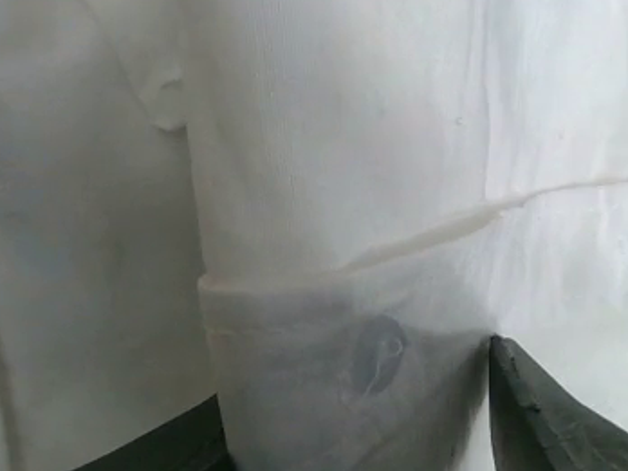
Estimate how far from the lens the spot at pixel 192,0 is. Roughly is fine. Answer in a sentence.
That's 11cm.

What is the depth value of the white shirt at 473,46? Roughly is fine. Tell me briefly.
15cm or so.

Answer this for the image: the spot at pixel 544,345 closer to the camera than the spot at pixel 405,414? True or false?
False

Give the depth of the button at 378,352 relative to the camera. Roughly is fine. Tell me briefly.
Approximately 12cm.

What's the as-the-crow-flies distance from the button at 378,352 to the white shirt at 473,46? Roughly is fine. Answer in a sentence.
It's about 7cm.

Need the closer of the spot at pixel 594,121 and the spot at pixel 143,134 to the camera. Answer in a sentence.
The spot at pixel 143,134 is in front.

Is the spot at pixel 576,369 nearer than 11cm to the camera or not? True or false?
False

